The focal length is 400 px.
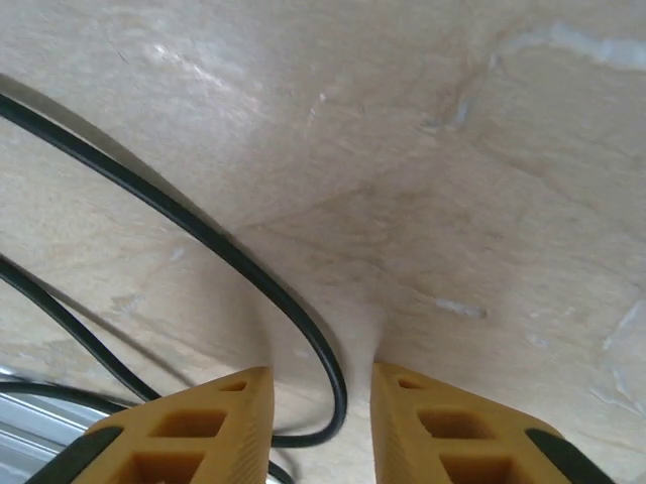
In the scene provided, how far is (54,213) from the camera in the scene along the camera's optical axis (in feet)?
0.256

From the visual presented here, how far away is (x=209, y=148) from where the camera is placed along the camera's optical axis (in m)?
0.065

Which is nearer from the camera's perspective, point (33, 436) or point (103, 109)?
point (103, 109)

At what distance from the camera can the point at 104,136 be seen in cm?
6.6

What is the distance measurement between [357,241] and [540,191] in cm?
3.0

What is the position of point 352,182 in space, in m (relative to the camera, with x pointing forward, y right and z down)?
(0.064, 0.005, -0.009)

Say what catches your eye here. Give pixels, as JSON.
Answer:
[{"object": "loose black cable", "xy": [339, 395]}]

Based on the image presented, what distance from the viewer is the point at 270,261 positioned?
0.252ft

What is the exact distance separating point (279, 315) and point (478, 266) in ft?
0.136

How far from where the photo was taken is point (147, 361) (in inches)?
4.05

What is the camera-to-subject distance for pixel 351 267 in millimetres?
75

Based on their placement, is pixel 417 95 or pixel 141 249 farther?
pixel 141 249

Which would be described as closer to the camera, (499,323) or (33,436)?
(499,323)

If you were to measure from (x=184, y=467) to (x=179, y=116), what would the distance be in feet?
0.178

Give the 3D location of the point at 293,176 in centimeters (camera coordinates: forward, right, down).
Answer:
(6.5, -0.5, -1.0)

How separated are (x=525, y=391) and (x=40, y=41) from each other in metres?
0.111

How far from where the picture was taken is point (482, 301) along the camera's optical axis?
75 mm

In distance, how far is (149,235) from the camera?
0.255 feet
